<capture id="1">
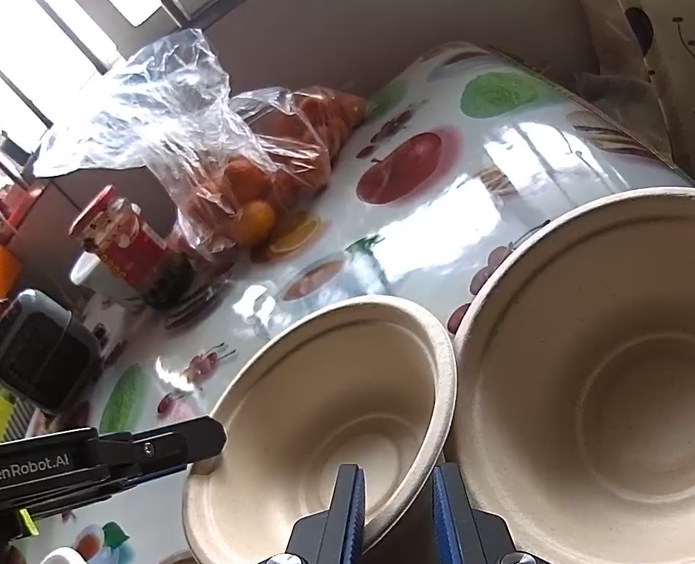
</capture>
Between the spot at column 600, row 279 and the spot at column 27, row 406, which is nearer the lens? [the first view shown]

The spot at column 600, row 279.

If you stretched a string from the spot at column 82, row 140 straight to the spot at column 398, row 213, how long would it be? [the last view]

37.1 cm.

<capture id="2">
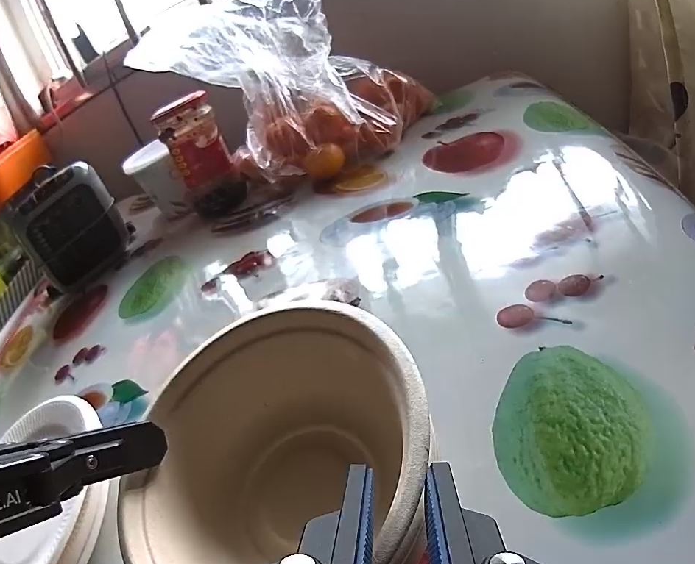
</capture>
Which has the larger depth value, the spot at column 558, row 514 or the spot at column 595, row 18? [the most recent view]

The spot at column 595, row 18.

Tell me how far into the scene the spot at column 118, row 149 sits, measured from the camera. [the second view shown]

73.8 cm.

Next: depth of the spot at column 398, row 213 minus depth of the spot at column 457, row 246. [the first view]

6.0 cm.

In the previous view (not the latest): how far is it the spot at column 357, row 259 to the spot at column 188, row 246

23.0 cm.

